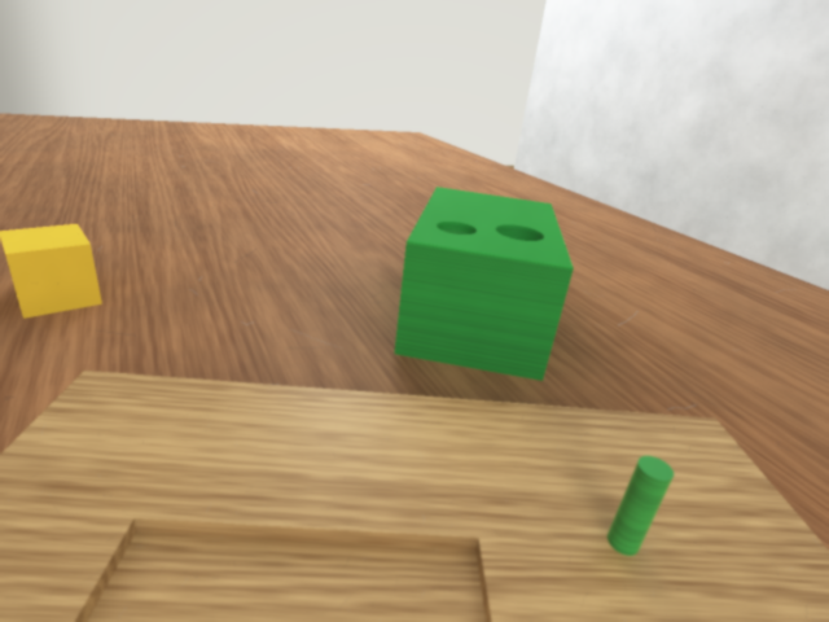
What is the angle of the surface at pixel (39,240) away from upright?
approximately 90°
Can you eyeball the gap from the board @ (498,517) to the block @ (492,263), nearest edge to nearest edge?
approximately 1.5 inches
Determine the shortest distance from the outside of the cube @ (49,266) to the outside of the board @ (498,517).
approximately 3.1 inches
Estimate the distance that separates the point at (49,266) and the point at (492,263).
approximately 7.3 inches
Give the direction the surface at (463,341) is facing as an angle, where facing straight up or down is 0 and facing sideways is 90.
approximately 90°
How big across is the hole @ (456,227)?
approximately 0.7 inches
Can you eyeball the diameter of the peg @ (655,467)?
approximately 0.3 inches
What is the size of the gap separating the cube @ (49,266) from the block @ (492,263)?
approximately 5.4 inches
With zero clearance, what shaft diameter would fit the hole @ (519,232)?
approximately 0.9 inches
